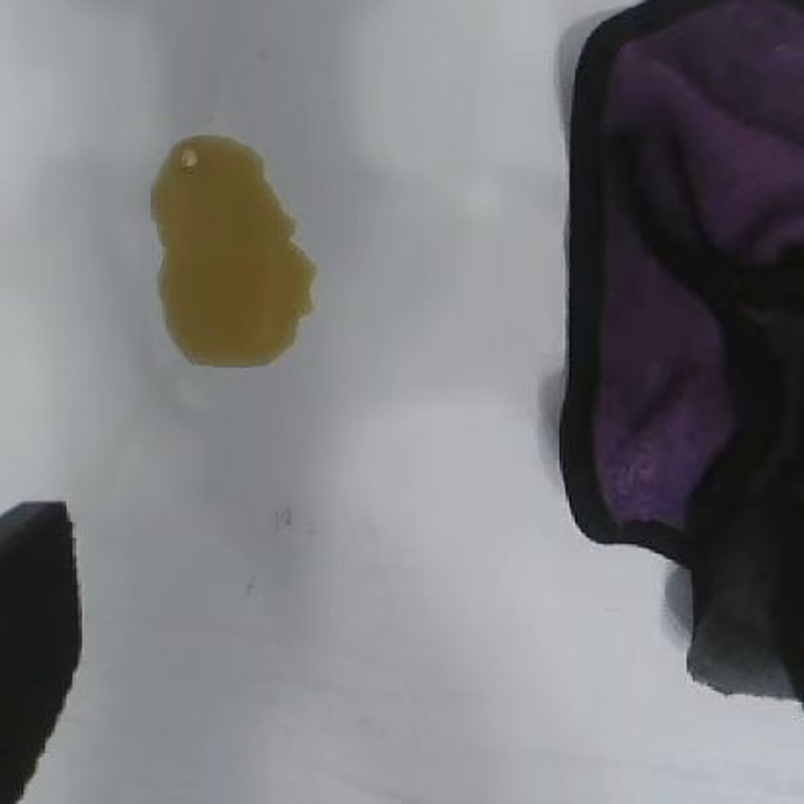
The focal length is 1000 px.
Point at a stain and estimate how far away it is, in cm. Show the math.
Pixel: (233, 284)
Edge pixels: (223, 138), (244, 363)
Size in pixels = √((244 − 223)² + (363 − 138)²) = 226 px
Real size ≈ 7.0 cm
Depth = focal length × real size / size in pixels = 1000 × 7.0 / 226 = 31.0 cm
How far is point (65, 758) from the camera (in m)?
0.322
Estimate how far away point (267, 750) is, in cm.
30.4
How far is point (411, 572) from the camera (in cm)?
29.2
